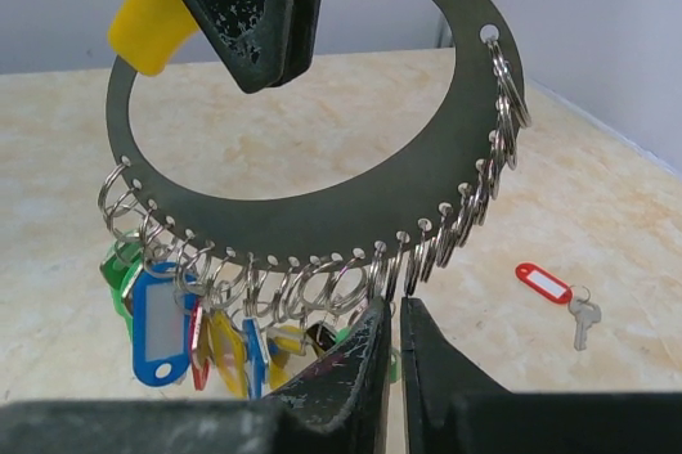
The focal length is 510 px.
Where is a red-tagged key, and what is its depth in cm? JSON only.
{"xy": [530, 274], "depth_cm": 40.1}
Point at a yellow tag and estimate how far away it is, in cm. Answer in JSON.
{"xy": [227, 342], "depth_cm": 18.1}
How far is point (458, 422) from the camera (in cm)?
3.9
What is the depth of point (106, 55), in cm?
59.4
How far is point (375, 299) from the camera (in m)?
0.140
